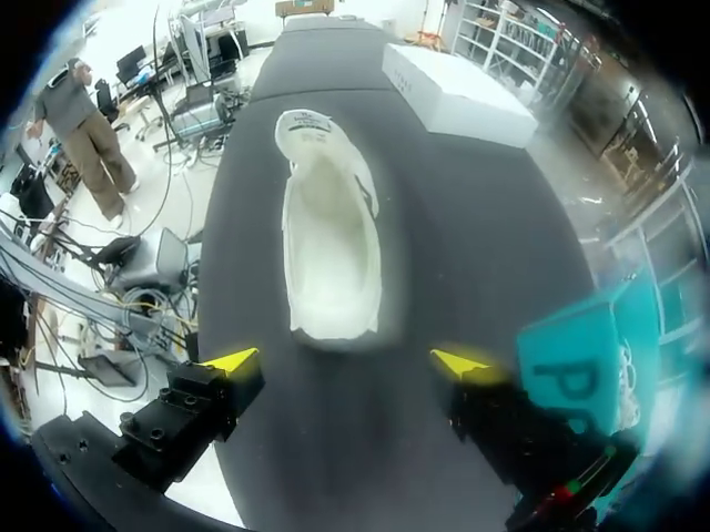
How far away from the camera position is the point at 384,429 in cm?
20.9

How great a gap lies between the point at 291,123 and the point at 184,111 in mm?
1933

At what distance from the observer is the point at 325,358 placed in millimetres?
237

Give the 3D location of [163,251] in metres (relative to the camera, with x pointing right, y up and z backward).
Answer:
(-0.788, 0.078, -0.775)

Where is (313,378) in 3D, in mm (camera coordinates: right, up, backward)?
(-37, -116, -229)

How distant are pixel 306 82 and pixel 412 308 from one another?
0.604 meters

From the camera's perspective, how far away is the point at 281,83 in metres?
0.470

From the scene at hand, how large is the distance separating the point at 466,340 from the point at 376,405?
0.129 metres

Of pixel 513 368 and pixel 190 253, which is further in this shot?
pixel 190 253

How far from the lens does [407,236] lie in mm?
292

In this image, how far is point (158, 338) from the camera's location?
748mm

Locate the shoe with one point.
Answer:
[326, 237]

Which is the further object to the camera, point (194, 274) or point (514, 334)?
point (194, 274)

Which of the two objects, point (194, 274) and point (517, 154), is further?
point (194, 274)

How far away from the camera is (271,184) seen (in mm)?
320

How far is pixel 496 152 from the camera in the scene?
385 millimetres

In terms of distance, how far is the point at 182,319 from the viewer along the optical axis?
812 mm

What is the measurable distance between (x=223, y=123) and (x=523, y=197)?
1.945 m
